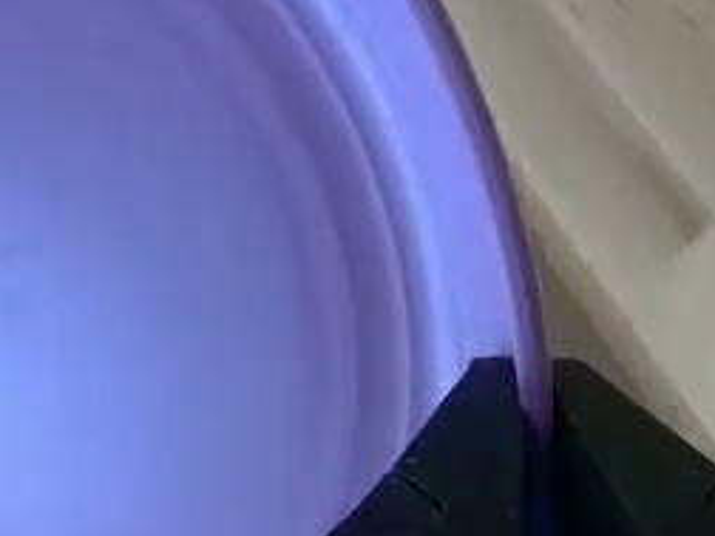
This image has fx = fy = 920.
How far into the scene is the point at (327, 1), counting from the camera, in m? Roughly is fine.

0.11 metres.

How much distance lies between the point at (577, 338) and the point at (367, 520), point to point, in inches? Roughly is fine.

10 inches.

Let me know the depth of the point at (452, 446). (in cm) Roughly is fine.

8 centimetres.

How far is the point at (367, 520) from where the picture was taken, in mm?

68 millimetres.

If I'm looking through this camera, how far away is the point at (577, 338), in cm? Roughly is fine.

31 centimetres.

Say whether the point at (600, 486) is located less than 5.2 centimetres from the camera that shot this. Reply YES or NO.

NO.

